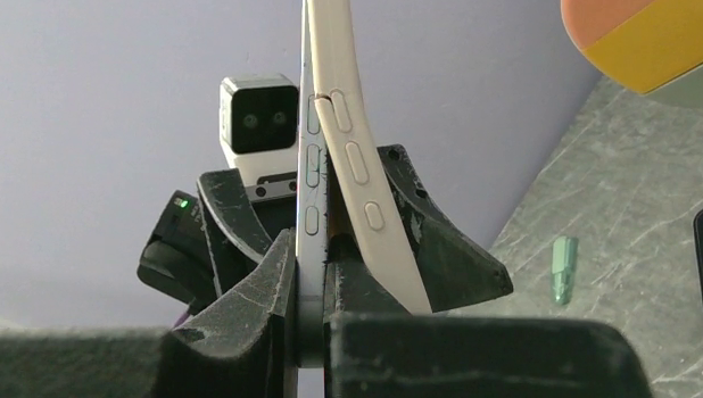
Now determine: the point at (696, 371) or the point at (430, 63), which is farther from the camera?
point at (430, 63)
Find which of the point at (503, 88) and the point at (321, 163) lies farther from the camera.
point at (503, 88)
Checking: how far is the point at (597, 100) from my camera right now (metres)? Number only.
0.699
Could you figure out which of the point at (542, 275) and the point at (288, 174) is farther away?
point at (542, 275)
How far does the point at (597, 100) sit from the point at (503, 88) (metres)? Number only.
0.131
